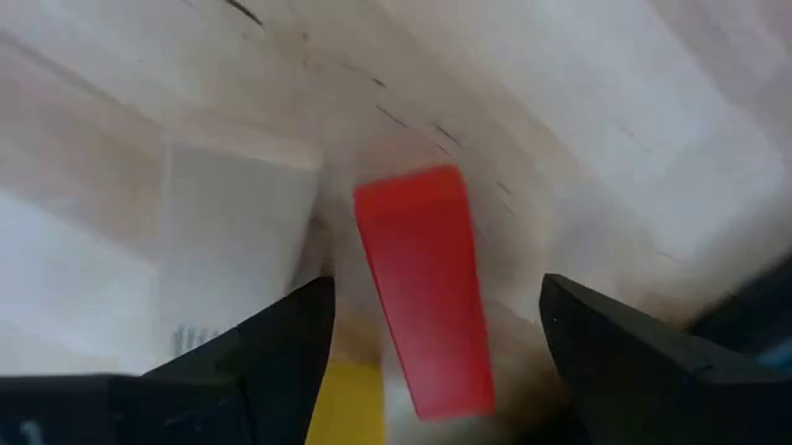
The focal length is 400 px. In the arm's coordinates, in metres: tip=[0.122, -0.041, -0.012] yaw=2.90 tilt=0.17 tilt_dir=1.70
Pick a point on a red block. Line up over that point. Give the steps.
Red block: at (423, 291)
Where the gripper would land: (438, 295)
Gap right in the image ≈ -0.005 m
Gap up in the image ≈ 0.009 m
Image right, in the arm's axes = (cos(yaw), sin(yaw)) = (cos(2.90), sin(2.90)) = (-0.971, 0.239)
Image up, in the arm's axes = (-sin(yaw), cos(yaw)) = (-0.239, -0.971)
Move = gap right × image right + gap up × image up = -0.005 × (-0.971, 0.239) + 0.009 × (-0.239, -0.971) = (0.003, -0.010) m
New position = tip + move = (0.122, -0.041) + (0.003, -0.010) = (0.125, -0.051) m
Length of the move = √(0.003² + (-0.010)²) = 0.010 m
Lined up to begin with (within 0.02 m)? 0.010 < 0.02, so yes
